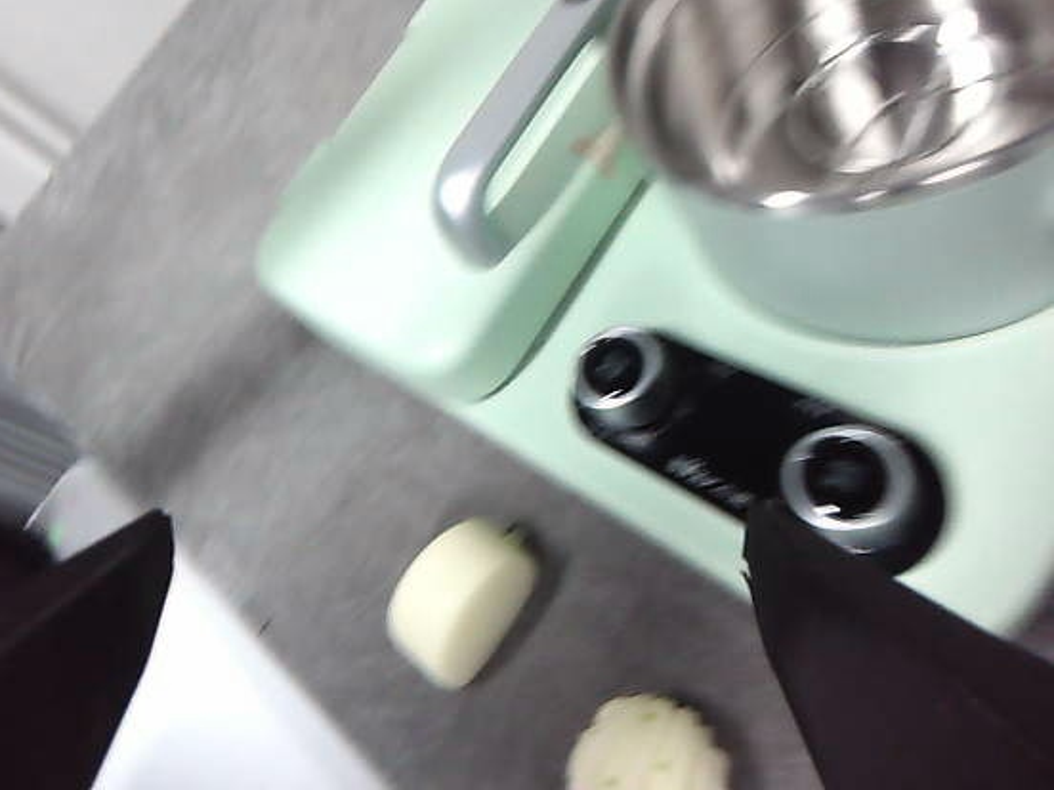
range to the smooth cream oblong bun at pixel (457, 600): 13.3 inches
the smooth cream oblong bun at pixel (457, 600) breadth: 1.9 inches
